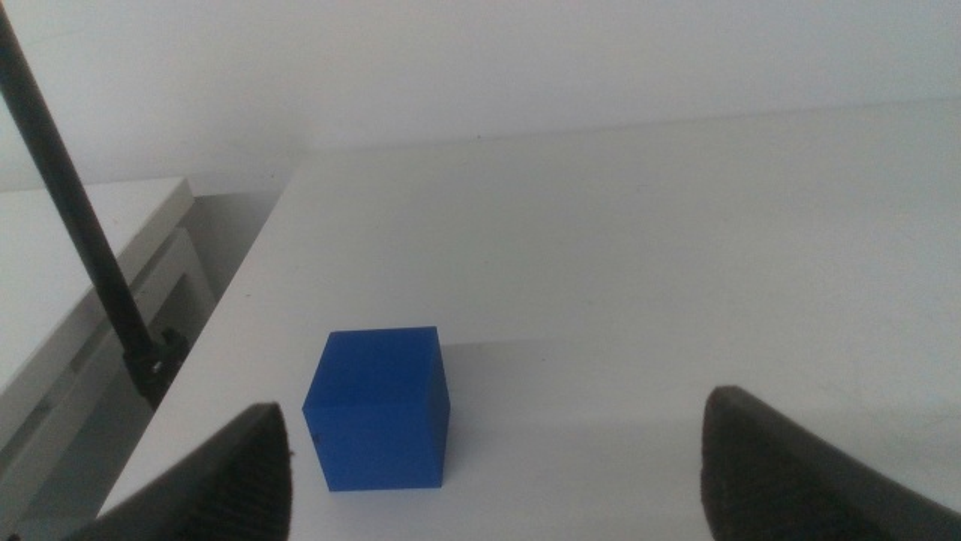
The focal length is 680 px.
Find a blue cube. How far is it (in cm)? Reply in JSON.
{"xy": [379, 403], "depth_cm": 25.1}
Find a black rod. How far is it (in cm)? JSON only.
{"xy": [18, 83], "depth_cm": 36.0}
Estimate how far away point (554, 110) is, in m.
0.590
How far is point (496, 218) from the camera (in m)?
0.479
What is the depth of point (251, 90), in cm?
58.5
